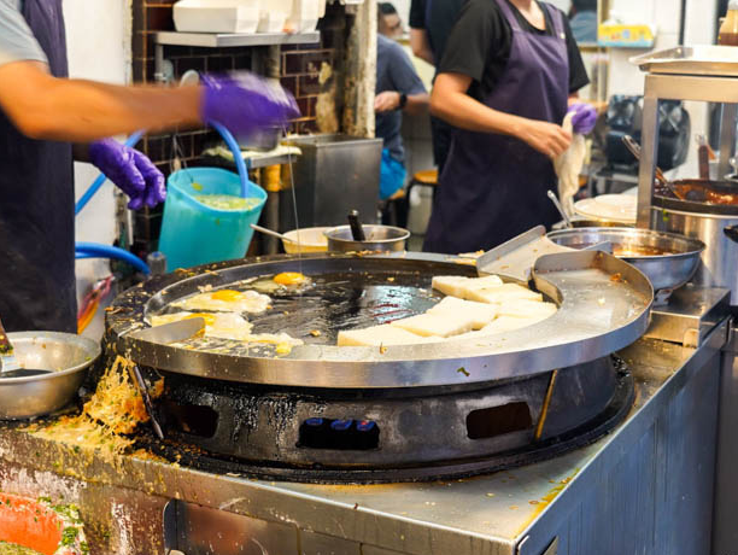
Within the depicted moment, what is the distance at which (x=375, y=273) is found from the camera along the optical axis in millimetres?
2430

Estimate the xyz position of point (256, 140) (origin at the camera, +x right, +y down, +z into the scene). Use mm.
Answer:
(-215, -261, 2082)

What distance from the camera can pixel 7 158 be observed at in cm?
229

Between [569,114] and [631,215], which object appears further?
[569,114]

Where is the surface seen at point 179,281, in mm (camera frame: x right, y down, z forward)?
(-376, 8, 2167)

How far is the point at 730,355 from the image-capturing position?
2.56 metres

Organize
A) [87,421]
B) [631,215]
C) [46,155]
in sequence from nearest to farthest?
[87,421], [46,155], [631,215]

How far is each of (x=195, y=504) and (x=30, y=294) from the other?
3.20ft

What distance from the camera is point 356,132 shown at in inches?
198

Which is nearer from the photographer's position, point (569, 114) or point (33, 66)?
point (33, 66)

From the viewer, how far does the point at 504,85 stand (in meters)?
3.69

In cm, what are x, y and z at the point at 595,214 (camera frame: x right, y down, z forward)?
(61, -17, 296)

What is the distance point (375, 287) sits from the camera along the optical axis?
233 cm

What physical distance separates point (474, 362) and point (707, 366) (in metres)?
1.05

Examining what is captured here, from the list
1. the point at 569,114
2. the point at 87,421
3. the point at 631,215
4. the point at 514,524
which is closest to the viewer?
the point at 514,524

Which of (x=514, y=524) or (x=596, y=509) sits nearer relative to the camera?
(x=514, y=524)

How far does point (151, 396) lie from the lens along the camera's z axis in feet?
5.64

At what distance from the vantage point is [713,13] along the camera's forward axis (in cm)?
896

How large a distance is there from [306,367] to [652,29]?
8.00 m

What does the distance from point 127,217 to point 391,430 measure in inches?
107

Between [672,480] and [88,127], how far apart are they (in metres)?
1.34

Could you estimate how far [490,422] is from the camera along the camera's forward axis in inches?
70.9

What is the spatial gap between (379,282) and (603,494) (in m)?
0.75
